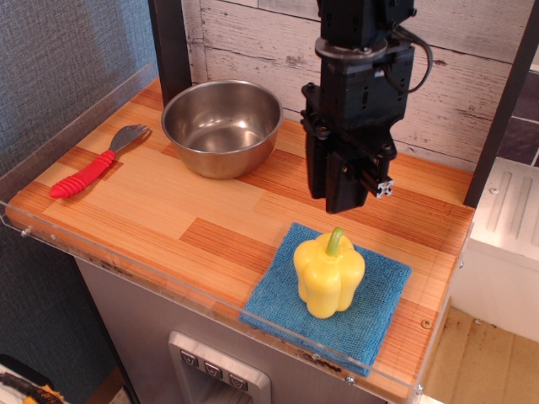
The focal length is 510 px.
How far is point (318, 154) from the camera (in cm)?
33.6
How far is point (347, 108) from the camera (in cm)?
29.4
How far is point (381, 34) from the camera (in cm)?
28.4
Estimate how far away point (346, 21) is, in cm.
27.0
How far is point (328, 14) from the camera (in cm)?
27.4
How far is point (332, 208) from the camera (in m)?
0.329
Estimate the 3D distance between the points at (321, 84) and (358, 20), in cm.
5.0
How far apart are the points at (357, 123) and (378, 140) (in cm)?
2.2
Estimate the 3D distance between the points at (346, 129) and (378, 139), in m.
0.021
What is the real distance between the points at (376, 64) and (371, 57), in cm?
1.2
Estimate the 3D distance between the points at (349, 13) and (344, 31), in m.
0.010
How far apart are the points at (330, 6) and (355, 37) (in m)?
0.021
